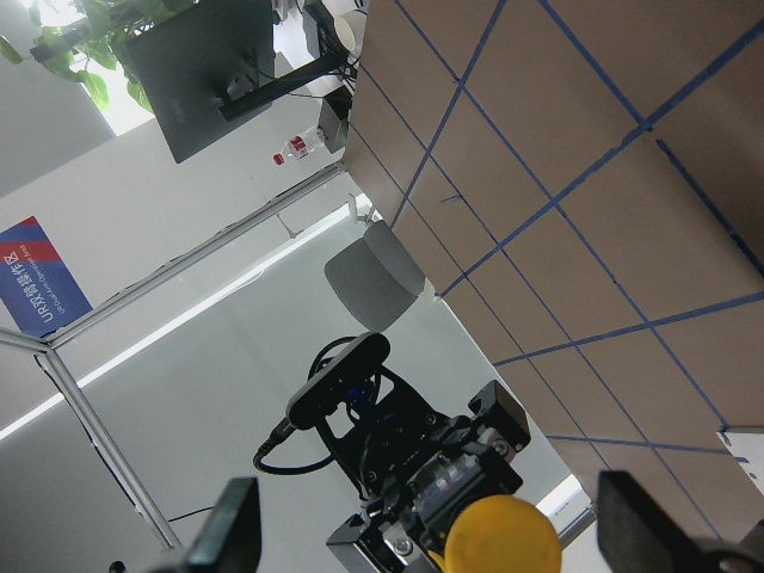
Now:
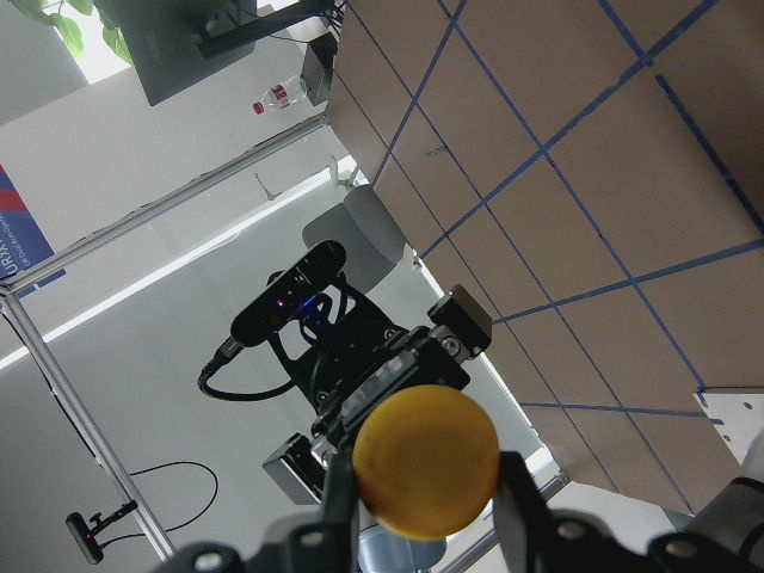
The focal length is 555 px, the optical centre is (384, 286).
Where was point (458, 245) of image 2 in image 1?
[477, 285]
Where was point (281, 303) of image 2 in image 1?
moved
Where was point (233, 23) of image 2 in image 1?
[252, 84]
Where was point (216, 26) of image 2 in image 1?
[236, 89]
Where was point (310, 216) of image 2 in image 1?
[332, 252]
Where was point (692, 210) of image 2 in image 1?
[701, 262]
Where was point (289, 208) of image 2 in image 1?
[311, 245]
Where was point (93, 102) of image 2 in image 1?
[121, 155]
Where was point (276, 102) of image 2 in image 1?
[295, 152]
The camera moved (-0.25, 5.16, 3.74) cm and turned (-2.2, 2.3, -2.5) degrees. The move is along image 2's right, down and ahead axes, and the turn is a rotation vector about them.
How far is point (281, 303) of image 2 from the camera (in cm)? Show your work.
Same point in image 1: it moved, so can't triangulate
Depth ≈ 33.2 cm
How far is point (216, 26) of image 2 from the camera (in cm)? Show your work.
Same point in image 1: (236, 89)
Lens distortion: small
With the camera's turn undone = (236, 89) rotated by (2.2, -2.3, 2.5) degrees = (219, 55)
Parallax in y = 55 − 26 = 29 px
Pixels from centre = 55 − 286 = -231 px
Depth = (focal length × move down − pixels from centre × move ahead) / parallax = (555 × 5.16 − (-231) × 3.74) / 29 = (2863.8 − (-863.94)) / 29 = 3727.74 / 29 = 128.5 cm
